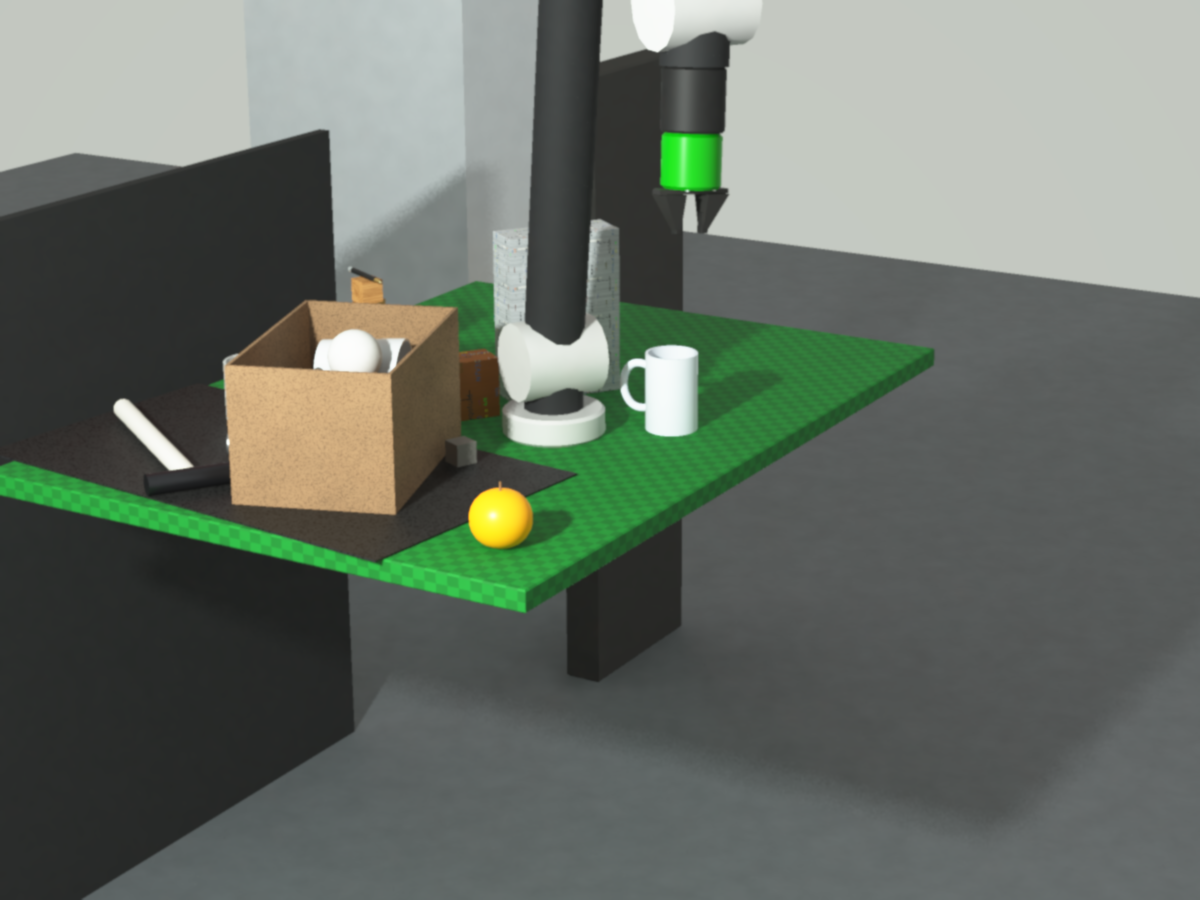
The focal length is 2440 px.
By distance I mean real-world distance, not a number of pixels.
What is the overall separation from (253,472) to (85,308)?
792mm

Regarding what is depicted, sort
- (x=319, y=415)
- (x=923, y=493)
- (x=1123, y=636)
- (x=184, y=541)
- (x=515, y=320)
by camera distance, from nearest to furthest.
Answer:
(x=319, y=415), (x=515, y=320), (x=184, y=541), (x=1123, y=636), (x=923, y=493)

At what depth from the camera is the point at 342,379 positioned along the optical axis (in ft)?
9.203

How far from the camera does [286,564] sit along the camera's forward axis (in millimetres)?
4061

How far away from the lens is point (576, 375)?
308.1 cm

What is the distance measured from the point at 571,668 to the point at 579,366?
5.048 ft

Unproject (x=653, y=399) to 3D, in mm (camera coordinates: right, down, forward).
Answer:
(68, -64, 3122)

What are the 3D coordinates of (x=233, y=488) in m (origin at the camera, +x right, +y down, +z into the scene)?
(-0.431, 0.045, 2.877)

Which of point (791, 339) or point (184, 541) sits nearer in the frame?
point (791, 339)

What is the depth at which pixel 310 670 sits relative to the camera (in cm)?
416.7

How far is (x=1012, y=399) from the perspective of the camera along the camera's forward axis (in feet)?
20.216

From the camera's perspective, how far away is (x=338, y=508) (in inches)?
112.48

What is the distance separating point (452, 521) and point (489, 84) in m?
2.546

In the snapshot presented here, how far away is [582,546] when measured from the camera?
2748 mm

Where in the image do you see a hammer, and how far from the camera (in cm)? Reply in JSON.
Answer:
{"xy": [170, 458], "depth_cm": 297.6}

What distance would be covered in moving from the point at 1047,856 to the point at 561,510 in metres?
1.368

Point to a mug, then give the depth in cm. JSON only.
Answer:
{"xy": [667, 389], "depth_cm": 310.7}

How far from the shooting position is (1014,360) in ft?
21.304

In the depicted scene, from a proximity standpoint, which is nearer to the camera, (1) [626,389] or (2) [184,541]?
(1) [626,389]
